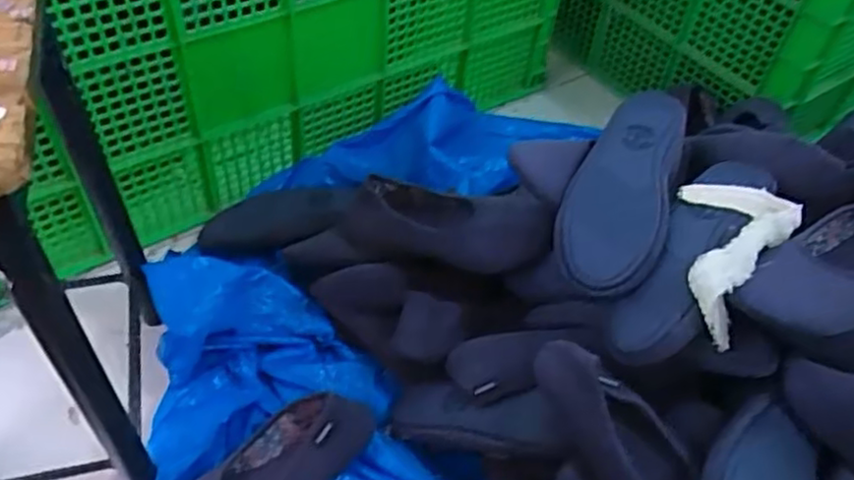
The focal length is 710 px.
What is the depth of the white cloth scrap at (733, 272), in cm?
67.4
